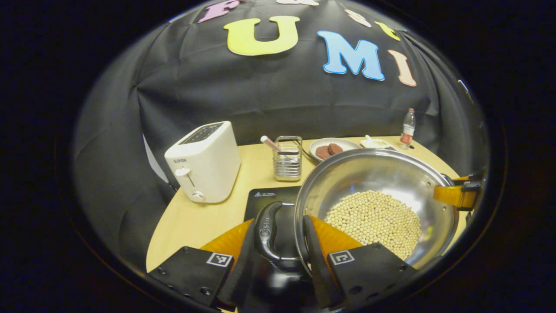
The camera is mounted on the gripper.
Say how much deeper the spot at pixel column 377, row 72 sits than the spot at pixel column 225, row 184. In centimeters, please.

10.8 cm.

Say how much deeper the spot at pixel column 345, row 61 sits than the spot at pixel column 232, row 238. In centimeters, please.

34.6 cm.

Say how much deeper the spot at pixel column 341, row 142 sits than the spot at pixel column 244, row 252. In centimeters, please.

48.3 cm.

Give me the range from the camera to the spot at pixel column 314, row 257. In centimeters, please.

6.9 cm.

